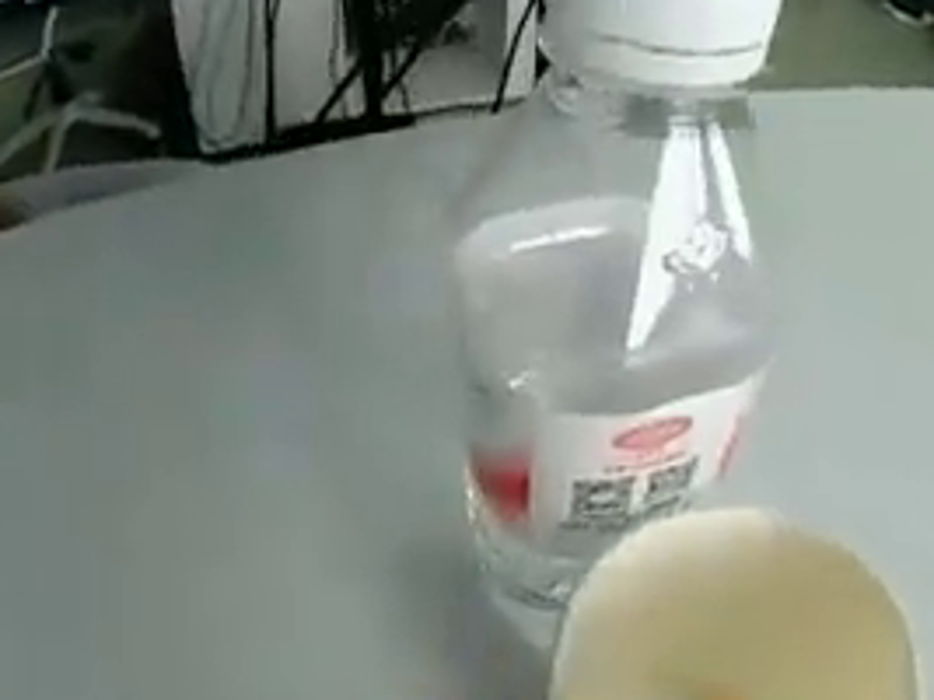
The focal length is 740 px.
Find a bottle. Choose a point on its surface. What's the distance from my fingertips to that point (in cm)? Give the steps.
Where the fingertips would meet: pixel (624, 688), depth ≈ 12.8 cm
Bottle: pixel (610, 285), depth ≈ 10.4 cm
Ahead = object depth − fingertip depth = 10.4 − 12.8 = -2.4 cm
Right of the fingertips ≈ -0.5 cm
Down from the fingertips ≈ -7.0 cm
Distance = √(ahead² + right² + down²) = √((-2.4)² + (-0.5)² + (-7.0)²) = 7.4 cm
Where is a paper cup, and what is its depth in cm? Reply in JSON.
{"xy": [725, 603], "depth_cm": 12.8}
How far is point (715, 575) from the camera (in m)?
0.13
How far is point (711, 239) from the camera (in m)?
0.10
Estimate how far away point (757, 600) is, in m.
0.13
